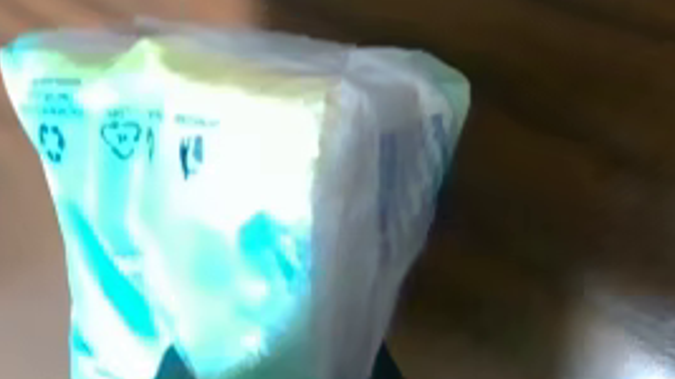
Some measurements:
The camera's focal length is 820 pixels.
Find the distance between the spot at (673,79) and the camera. (Unit: cm) Answer in a sentence. -> Seen from the camera, the spot at (673,79) lies at a depth of 8.9 cm.
Is the distance from the camera to the spot at (291,221) greater than the distance to the spot at (542,99)? (yes/no) -> no
the depth at the spot at (661,66), in cm? Answer in a sentence. -> From the lens, the spot at (661,66) is about 8.9 cm away.
What's the as-the-crow-flies distance from the spot at (529,205) to the spot at (291,221), in cm? Answer in a sentence. -> The Euclidean distance from the spot at (529,205) to the spot at (291,221) measures 4.1 cm.
Now determine: the spot at (570,344) or the spot at (206,183), which is farther from the camera? Answer in a sentence. -> Comparing the spot at (570,344) with the spot at (206,183), the object at greater depth is the spot at (570,344).
Say how far the spot at (673,79) is from the spot at (661,66). (Unit: cm) Answer in a sentence. -> Measured in 3D, the distance from the spot at (673,79) to the spot at (661,66) is 0.2 cm.
Estimate how far from the lens the spot at (529,205) is. (Unit: cm) Answer in a sentence. -> The z-distance from the camera to the spot at (529,205) is 10.3 cm.
